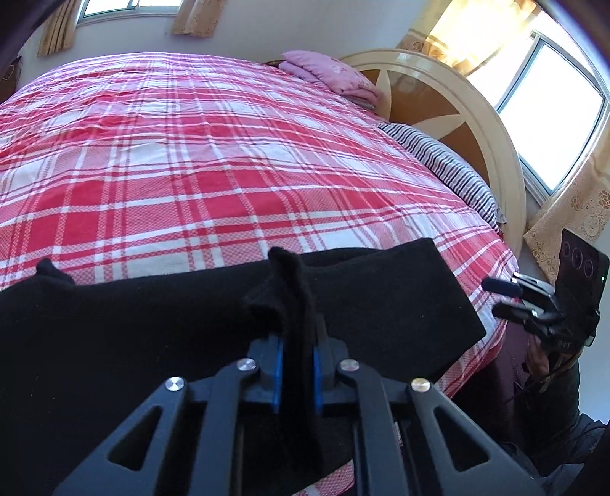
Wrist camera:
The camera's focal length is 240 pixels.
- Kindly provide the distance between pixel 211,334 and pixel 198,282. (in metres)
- 0.031 m
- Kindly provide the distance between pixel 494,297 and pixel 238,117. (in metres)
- 0.473 m
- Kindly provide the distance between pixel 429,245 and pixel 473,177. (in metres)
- 0.679 m
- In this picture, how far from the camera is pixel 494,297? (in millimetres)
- 248 mm
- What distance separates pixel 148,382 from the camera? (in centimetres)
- 8.5 cm
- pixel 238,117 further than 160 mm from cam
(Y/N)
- Y
